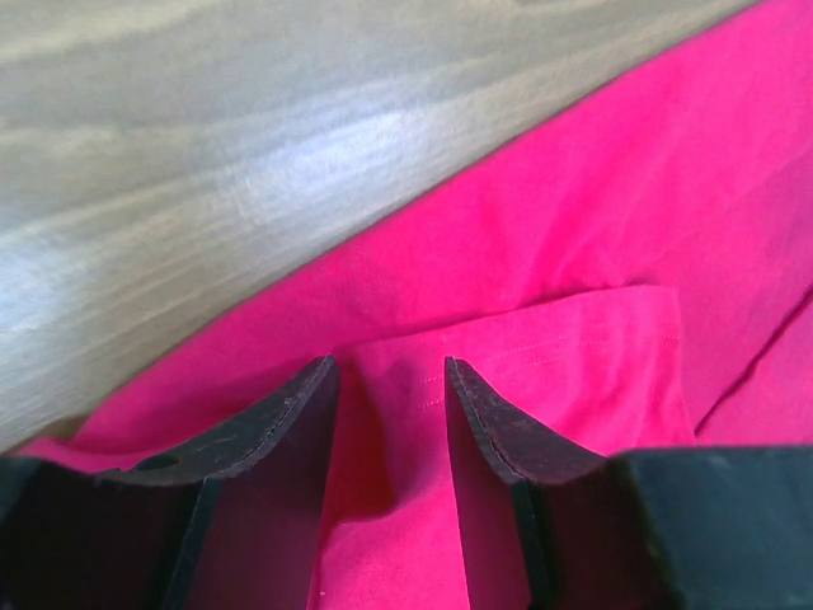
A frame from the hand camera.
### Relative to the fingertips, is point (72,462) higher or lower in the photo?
lower

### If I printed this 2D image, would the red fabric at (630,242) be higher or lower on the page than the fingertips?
higher

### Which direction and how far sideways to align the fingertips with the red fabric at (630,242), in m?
right by 0.101

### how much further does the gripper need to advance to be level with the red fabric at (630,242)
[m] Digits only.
0.076

